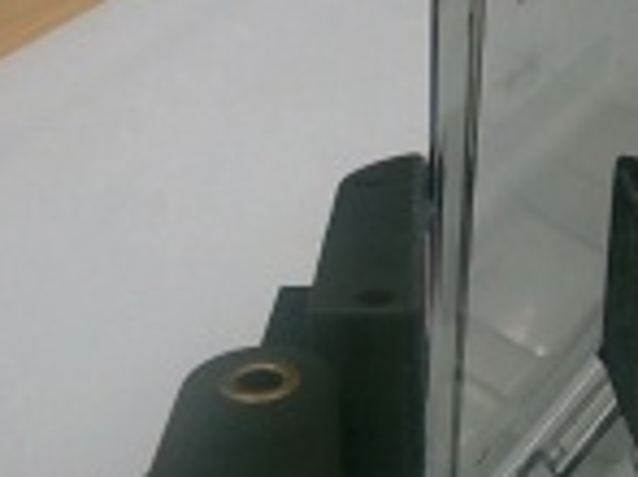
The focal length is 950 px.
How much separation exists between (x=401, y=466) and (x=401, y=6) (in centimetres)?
30.3

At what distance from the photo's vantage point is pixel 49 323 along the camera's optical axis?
27.2 cm

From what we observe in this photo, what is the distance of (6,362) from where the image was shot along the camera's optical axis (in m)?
0.264

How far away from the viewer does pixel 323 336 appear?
0.079 m

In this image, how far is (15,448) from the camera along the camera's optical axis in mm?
245

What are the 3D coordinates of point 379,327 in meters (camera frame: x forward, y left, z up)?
(0.078, -0.005, -0.007)

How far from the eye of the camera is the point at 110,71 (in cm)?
35.0

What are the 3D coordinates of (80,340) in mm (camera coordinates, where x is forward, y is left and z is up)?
(266, 63, -28)

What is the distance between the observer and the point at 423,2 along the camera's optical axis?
36.5cm

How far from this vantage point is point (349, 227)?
3.66 inches

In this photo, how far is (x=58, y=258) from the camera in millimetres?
289

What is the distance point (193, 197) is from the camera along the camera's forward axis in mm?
301

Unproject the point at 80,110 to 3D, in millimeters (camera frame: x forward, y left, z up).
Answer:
(336, 79, 43)
